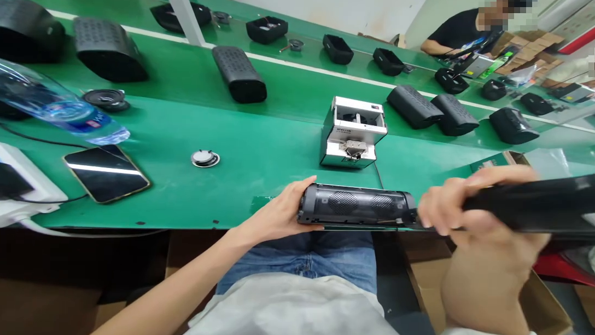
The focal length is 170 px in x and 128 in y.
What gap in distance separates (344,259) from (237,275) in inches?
9.98

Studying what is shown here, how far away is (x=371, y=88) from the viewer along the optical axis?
82.2 cm

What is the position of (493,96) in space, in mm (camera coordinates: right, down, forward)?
(1222, -594, 805)

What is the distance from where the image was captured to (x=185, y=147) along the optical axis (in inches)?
18.54

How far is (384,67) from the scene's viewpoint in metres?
0.769

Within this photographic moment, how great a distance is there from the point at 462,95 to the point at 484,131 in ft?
2.430

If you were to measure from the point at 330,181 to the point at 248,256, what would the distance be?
0.303m

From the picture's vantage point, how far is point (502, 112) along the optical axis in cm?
61.3

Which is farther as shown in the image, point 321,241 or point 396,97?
point 396,97

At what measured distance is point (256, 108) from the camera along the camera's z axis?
1.838 feet

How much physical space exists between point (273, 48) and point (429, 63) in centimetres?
128.2

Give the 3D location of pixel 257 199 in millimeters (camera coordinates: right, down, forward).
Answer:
(-81, 90, 403)

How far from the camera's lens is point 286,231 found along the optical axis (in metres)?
0.334

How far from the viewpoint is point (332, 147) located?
1.290 feet

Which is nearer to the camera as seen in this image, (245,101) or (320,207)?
(320,207)

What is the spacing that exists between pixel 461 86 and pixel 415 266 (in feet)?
4.181

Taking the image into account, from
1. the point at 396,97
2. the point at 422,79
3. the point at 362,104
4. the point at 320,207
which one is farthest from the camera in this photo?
the point at 422,79

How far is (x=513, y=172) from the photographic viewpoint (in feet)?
0.302

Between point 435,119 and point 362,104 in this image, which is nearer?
point 362,104

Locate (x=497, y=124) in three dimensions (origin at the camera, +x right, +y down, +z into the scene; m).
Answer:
(0.980, -0.280, 0.639)

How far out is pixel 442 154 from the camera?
548mm

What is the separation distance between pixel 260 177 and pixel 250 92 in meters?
0.328

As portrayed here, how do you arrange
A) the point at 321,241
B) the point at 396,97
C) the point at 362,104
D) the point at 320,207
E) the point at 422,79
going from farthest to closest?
the point at 422,79, the point at 396,97, the point at 321,241, the point at 362,104, the point at 320,207
